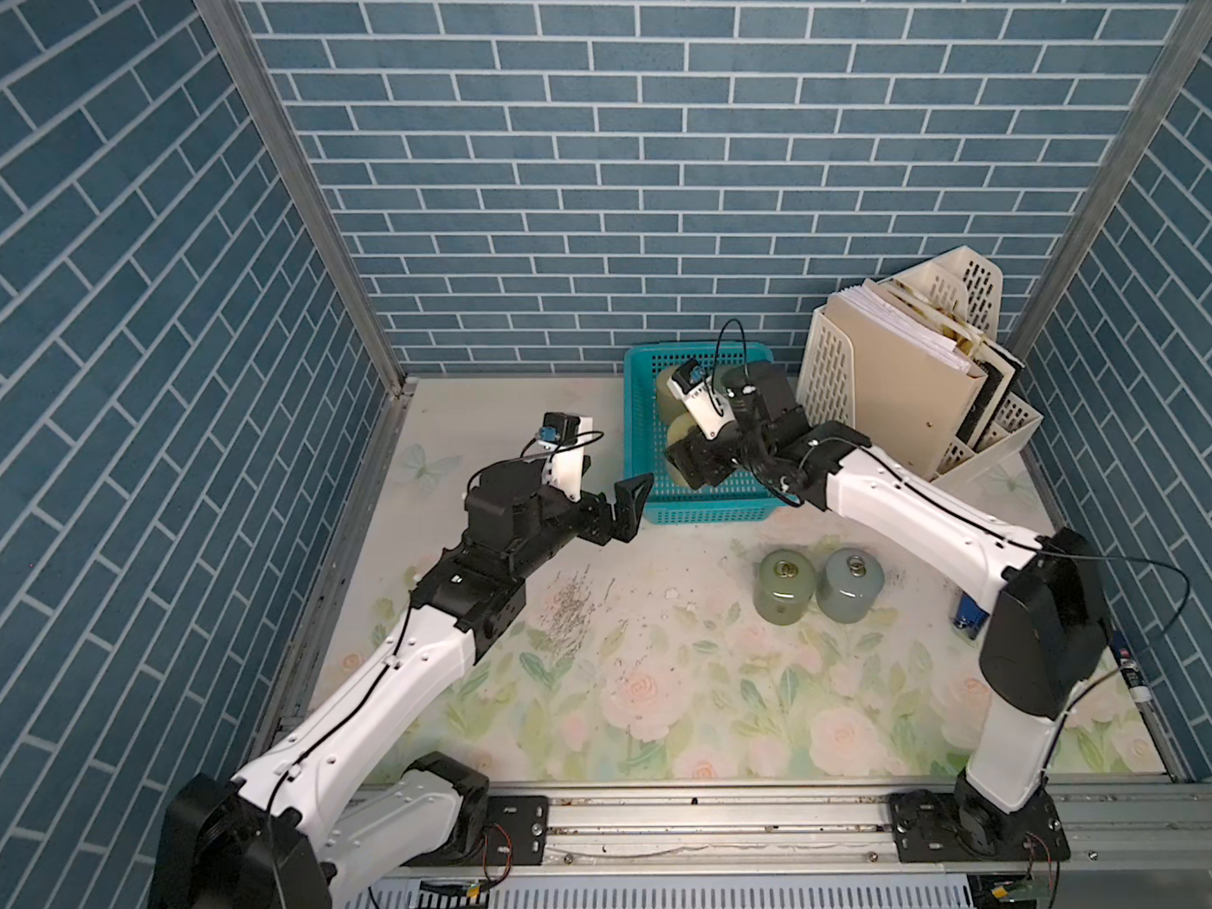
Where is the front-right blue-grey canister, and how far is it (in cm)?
(852, 576), 87.5 cm
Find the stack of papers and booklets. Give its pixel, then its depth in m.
(910, 318), 0.886 m
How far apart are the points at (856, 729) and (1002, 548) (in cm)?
44.1
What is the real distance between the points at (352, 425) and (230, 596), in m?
0.390
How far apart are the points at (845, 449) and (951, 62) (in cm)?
59.2
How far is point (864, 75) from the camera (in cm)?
85.5
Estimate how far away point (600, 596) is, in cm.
95.0
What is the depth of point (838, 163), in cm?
94.9
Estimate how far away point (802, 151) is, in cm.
93.4
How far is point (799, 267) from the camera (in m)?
1.094
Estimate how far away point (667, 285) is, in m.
1.116
